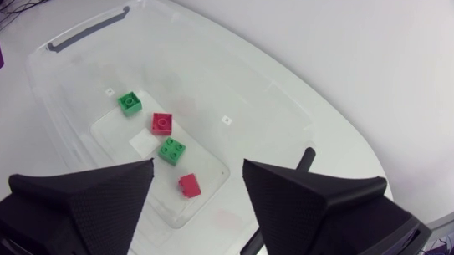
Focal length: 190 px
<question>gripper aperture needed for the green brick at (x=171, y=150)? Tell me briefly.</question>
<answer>About 1.2 inches across.</answer>
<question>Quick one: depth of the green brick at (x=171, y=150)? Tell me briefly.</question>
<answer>Estimated at 11.2 inches.</answer>
